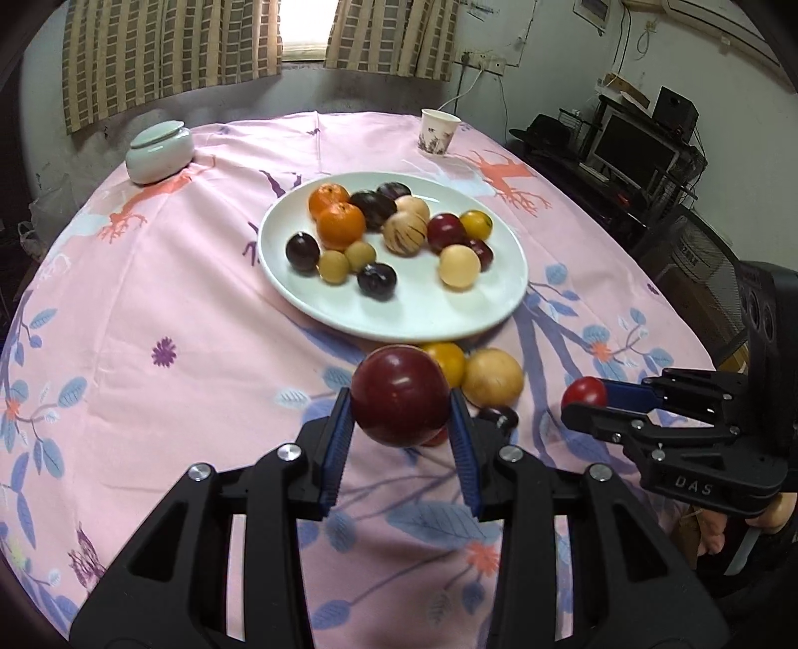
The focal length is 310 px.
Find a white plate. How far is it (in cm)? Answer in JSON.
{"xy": [422, 312], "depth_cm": 25.1}
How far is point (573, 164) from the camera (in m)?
0.979
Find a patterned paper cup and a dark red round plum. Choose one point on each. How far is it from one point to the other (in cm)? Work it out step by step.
Patterned paper cup: pixel (439, 127), depth ≈ 45.4 cm
Dark red round plum: pixel (400, 388), depth ≈ 10.0 cm
Gap in the image plane ≈ 35.7 cm
Depth gap = 45.4 - 10.0 = 35.4 cm
Distance = √(gap in the image plane² + depth gap²) = √(35.7² + 35.4²) = 50.3 cm
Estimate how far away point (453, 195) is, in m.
0.353
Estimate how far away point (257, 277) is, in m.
0.253
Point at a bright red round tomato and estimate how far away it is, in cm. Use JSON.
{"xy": [588, 391], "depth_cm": 15.5}
